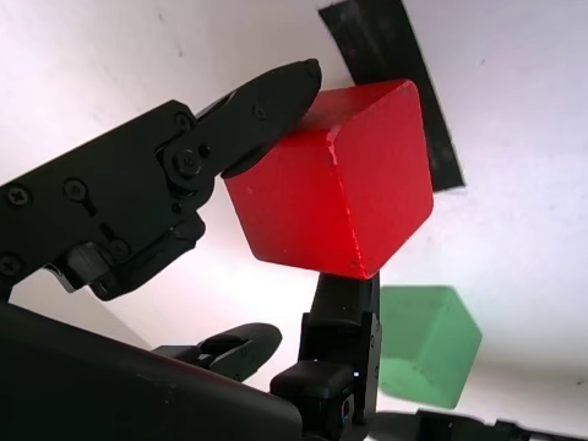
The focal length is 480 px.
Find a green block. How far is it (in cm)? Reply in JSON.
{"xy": [420, 347], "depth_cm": 24.3}
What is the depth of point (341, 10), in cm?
16.0
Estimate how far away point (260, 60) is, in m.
0.196
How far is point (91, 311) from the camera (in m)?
0.802
